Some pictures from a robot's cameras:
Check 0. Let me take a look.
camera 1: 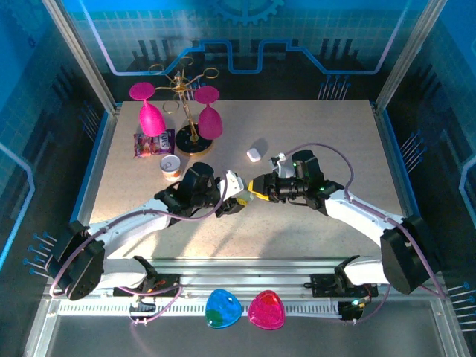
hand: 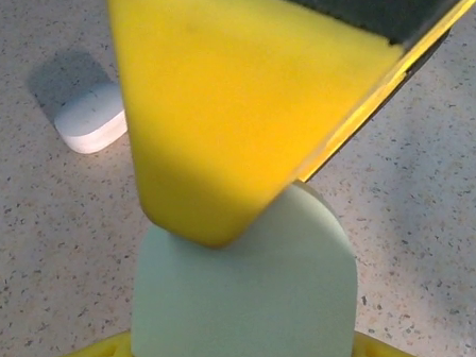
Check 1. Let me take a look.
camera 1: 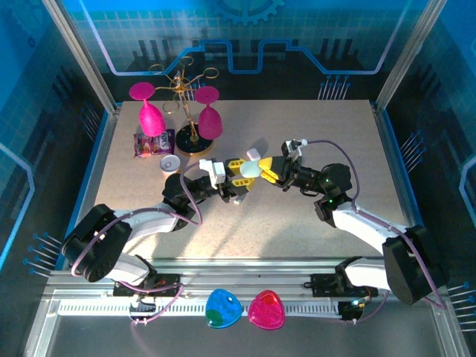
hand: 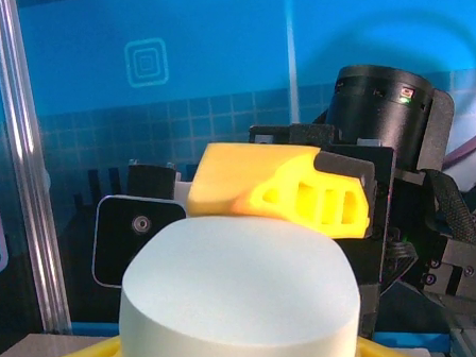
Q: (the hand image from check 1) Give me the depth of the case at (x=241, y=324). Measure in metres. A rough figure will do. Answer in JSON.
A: {"answer_m": 0.06}
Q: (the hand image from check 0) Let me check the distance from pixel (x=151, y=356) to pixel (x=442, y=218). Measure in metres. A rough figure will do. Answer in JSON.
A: {"answer_m": 0.25}
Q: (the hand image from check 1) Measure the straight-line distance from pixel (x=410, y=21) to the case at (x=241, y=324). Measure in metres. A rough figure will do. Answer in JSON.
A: {"answer_m": 0.67}
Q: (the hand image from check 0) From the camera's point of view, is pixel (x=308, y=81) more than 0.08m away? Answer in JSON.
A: {"answer": false}
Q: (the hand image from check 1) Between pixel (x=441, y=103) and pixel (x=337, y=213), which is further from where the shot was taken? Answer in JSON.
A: {"answer": "pixel (x=441, y=103)"}
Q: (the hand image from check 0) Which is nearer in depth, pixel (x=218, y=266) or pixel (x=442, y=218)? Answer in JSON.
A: {"answer": "pixel (x=218, y=266)"}
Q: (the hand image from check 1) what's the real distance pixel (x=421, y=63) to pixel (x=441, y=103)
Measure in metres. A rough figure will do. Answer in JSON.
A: {"answer_m": 0.43}
